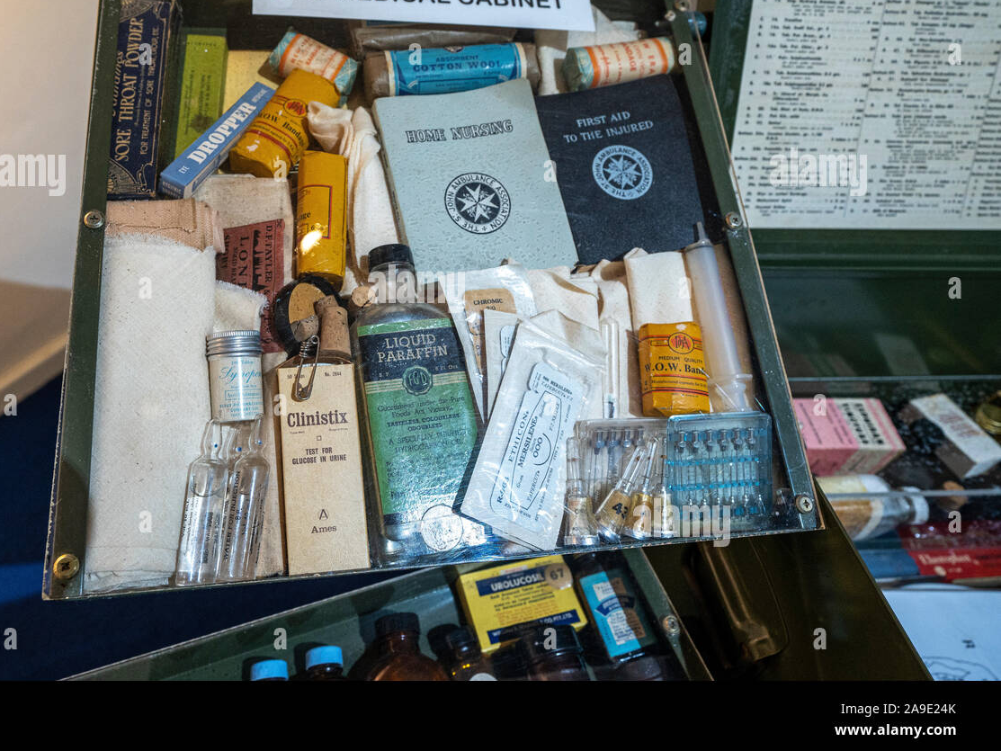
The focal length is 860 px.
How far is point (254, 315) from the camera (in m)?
0.545
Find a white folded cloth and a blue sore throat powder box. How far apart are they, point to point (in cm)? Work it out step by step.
White folded cloth: pixel (144, 406), depth ≈ 49.9 cm
Blue sore throat powder box: pixel (140, 92), depth ≈ 57.7 cm
Offset in the image plane ≈ 20.6 cm
Depth offset = 57.7 − 49.9 = 7.8 cm
Distance = √(offset in the image plane² + depth offset²) = √(20.6² + 7.8²) = 22.0 cm
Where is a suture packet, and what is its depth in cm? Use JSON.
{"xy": [531, 439], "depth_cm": 51.7}
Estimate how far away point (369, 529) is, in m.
0.498
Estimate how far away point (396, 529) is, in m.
0.496
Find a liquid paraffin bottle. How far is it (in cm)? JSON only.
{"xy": [415, 413], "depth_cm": 50.9}
